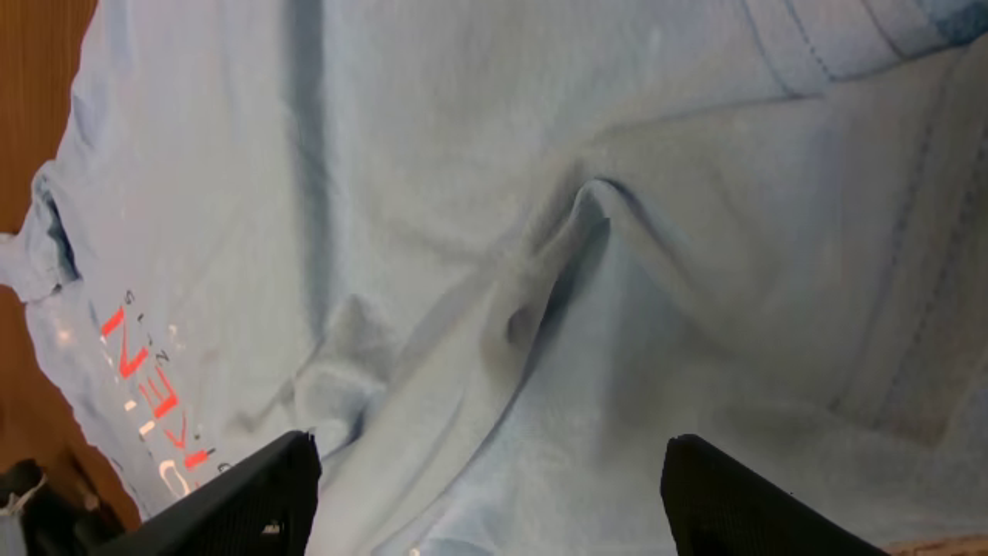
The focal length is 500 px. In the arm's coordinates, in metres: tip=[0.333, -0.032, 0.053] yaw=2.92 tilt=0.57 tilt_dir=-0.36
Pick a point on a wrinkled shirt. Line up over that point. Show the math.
Wrinkled shirt: pixel (618, 230)
Going straight down, the gripper lands at: (608, 332)
Error right in the picture ≈ -0.001 m
Error up in the picture ≈ 0.031 m
Picture right, in the arm's axes = (cos(yaw), sin(yaw)) = (cos(2.92), sin(2.92)) = (-0.976, 0.220)
Picture up, in the arm's axes = (-sin(yaw), cos(yaw)) = (-0.220, -0.976)
Move = error right * picture right + error up * picture up = -0.001 * (-0.976, 0.220) + 0.031 * (-0.220, -0.976) = (-0.006, -0.030) m
New position = tip + move = (0.333, -0.032) + (-0.006, -0.030) = (0.327, -0.062) m
Length of the move = sqrt((-0.006)^2 + (-0.030)^2) = 0.031 m
Lined up before the move (within 0.02 m)? 0.031 >= 0.02, so no
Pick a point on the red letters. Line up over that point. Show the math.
Red letters: pixel (156, 397)
Going straight down, the gripper lands at: (608, 332)
Error right in the picture ≈ -0.346 m
Error up in the picture ≈ -0.153 m
Picture right, in the arm's axes = (cos(yaw), sin(yaw)) = (cos(2.92), sin(2.92)) = (-0.976, 0.220)
Picture up, in the arm's axes = (-sin(yaw), cos(yaw)) = (-0.220, -0.976)
Move = error right * picture right + error up * picture up = -0.346 * (-0.976, 0.220) + (-0.153) * (-0.220, -0.976) = (0.371, 0.073) m
New position = tip + move = (0.333, -0.032) + (0.371, 0.073) = (0.704, 0.041) m
Length of the move = sqrt(0.371^2 + 0.073^2) = 0.378 m
Lined up before the move (within 0.02 m)? 0.378 >= 0.02, so no
